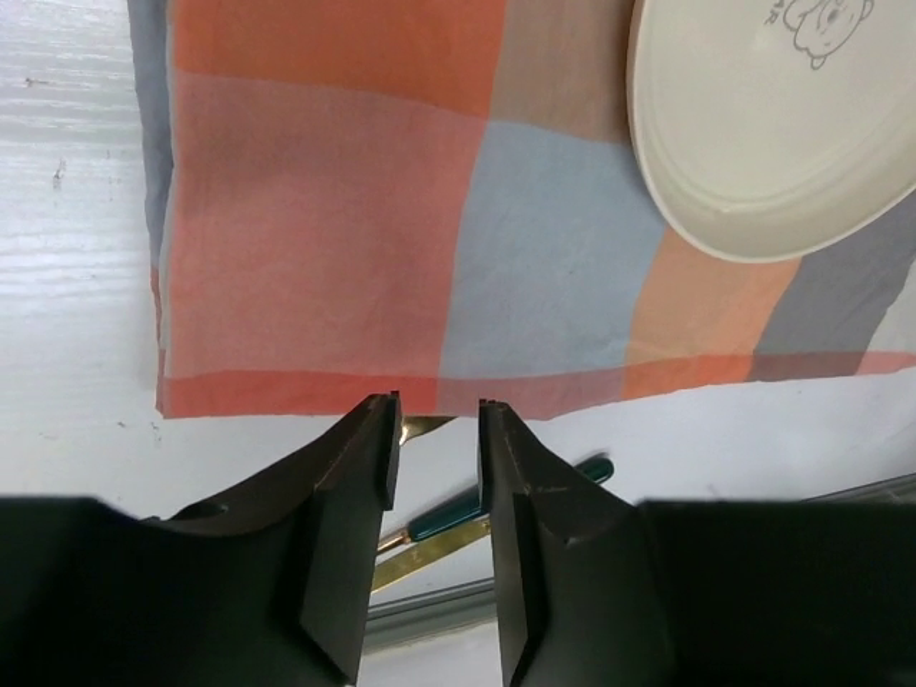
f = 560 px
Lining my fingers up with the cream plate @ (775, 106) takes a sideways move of 13.7 centimeters to the right.
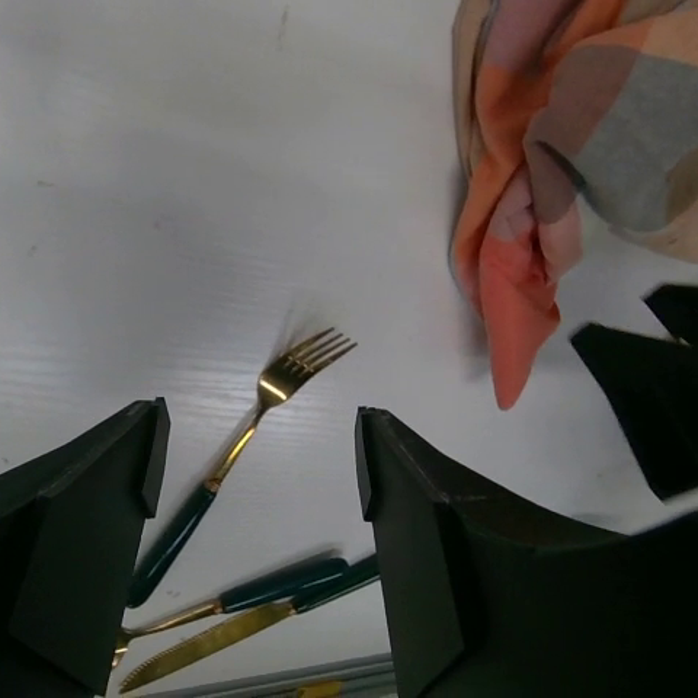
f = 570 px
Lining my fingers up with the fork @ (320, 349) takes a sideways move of 2.6 centimeters to the right.
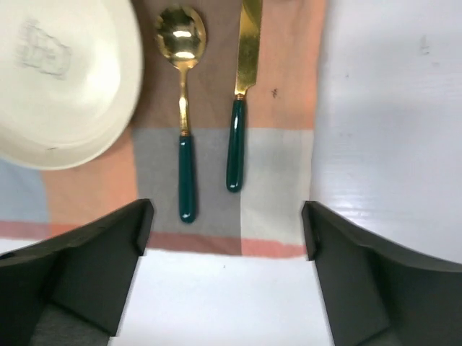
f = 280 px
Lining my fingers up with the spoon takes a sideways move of 3.8 centimeters to the left.
